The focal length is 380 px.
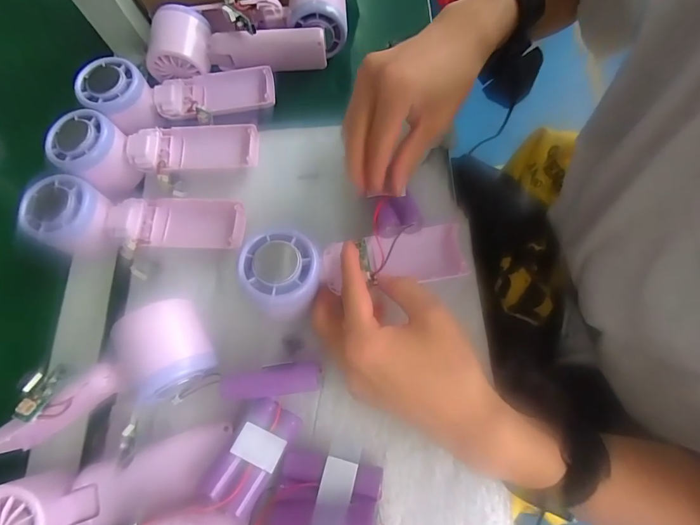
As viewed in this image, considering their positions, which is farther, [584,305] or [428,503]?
[584,305]

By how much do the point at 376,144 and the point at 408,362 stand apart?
0.144m

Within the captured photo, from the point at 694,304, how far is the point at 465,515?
186 mm

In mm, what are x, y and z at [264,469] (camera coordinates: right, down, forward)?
(-54, 130, 239)

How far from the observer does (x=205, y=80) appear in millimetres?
360

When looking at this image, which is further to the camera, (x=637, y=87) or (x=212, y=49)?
(x=212, y=49)

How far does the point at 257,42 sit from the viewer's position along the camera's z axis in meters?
0.347

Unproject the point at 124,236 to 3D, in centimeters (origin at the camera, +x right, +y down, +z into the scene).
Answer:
(-18.3, -2.1, 30.8)

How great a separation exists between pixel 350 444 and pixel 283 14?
0.378 metres

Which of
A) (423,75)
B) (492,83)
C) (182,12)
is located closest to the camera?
(423,75)

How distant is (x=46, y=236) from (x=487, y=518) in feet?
1.222

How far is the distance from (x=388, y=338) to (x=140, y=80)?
31.6cm

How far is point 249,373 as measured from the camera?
10.06 inches

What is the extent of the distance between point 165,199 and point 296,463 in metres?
0.232

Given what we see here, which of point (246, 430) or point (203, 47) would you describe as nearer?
point (246, 430)

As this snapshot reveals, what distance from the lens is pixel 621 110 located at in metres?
0.260

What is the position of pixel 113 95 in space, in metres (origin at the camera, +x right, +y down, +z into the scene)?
(-0.201, -0.142, 0.323)

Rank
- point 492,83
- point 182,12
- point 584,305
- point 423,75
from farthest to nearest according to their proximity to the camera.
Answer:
1. point 182,12
2. point 492,83
3. point 584,305
4. point 423,75

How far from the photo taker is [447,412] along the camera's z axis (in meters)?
0.205

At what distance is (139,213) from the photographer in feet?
1.033

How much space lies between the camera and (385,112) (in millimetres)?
243

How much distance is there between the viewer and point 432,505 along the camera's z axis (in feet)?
0.819

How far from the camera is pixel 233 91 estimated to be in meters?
0.368
